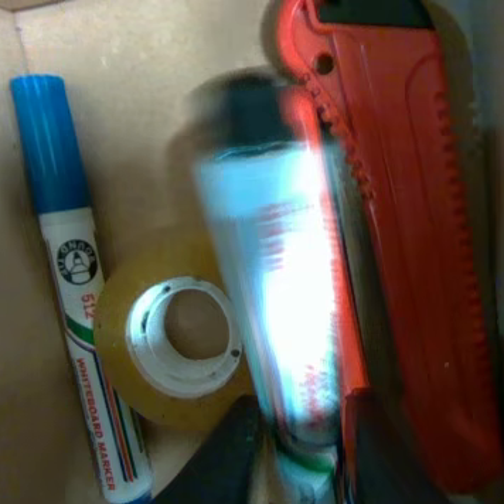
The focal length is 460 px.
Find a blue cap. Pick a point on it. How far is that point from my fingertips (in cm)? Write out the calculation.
Where the fingertips would meet: pixel (290, 418), depth ~ 9.5 cm
Blue cap: pixel (57, 179), depth ~ 13.3 cm
Ahead = object depth - fingertip depth = 13.3 - 9.5 = 3.8 cm
Right of the fingertips ~ -6.8 cm
Down from the fingertips ~ -5.6 cm
Total distance = sqrt(ahead**2 + right**2 + down**2) = sqrt(3.8**2 + (-6.8)**2 + (-5.6)**2) = 9.6 cm
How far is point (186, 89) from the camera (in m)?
0.134
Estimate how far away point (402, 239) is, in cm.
12.0
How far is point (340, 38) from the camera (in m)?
0.111
